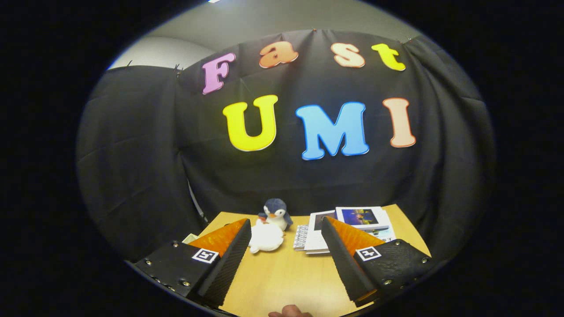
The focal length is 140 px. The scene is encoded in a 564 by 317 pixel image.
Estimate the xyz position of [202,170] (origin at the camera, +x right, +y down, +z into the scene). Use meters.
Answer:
(-0.619, 0.050, 0.931)

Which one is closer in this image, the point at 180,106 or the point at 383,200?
the point at 383,200

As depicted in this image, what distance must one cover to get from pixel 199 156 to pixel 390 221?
4.218 feet

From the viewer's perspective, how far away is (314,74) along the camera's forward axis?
1.998 feet

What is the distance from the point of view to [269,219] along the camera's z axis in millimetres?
630

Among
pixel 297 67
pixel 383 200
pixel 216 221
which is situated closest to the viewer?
pixel 297 67

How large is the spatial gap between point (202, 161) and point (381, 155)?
1132 mm

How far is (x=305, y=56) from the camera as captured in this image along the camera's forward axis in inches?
23.10

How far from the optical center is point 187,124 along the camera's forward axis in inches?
34.11

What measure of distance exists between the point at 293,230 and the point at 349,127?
25.83 inches

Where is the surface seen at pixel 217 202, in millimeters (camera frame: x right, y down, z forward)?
(-529, 339, 982)

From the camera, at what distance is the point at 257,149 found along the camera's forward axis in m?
0.783

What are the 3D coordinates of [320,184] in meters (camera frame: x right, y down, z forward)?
(0.182, 0.124, 0.755)

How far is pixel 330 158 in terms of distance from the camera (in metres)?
0.708

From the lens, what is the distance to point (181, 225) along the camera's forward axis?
0.856 m

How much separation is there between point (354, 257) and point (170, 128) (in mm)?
1320

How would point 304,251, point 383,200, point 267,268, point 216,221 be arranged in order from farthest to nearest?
point 216,221 > point 383,200 > point 304,251 > point 267,268

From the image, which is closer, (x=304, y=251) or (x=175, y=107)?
(x=304, y=251)

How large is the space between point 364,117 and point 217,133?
0.848 metres

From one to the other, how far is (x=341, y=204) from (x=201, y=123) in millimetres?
1078

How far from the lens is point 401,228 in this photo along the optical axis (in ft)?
1.546

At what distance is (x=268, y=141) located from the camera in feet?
2.480

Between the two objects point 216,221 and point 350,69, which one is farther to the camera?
point 216,221
